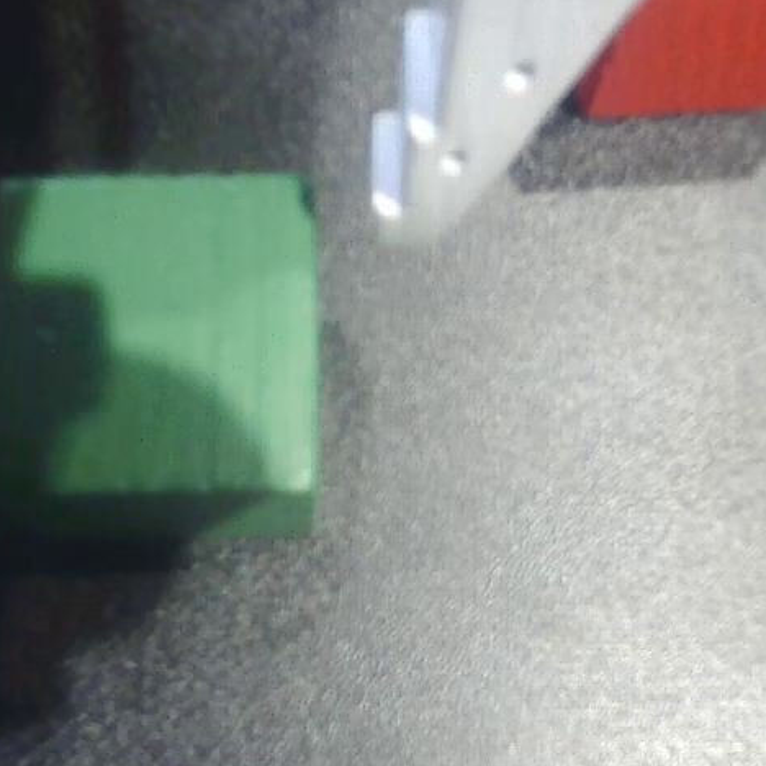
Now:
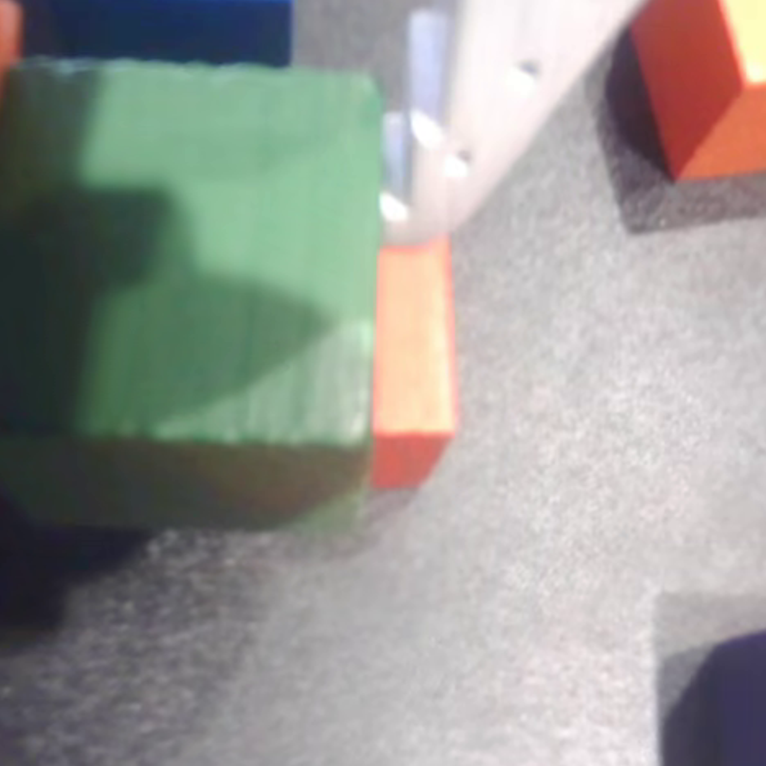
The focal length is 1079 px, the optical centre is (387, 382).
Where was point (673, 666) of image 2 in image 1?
out of view
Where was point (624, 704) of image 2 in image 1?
out of view
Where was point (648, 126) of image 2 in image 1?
out of view
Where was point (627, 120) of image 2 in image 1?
out of view
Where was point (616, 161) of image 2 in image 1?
out of view
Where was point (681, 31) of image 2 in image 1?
out of view
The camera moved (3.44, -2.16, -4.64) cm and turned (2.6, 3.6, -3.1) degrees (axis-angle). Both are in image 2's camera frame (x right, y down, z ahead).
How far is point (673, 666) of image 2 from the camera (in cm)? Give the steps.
Same point in image 1: out of view, so can't triangulate
Depth ≈ 15.3 cm
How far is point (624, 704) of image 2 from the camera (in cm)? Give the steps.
Same point in image 1: out of view, so can't triangulate
Depth ≈ 15.1 cm
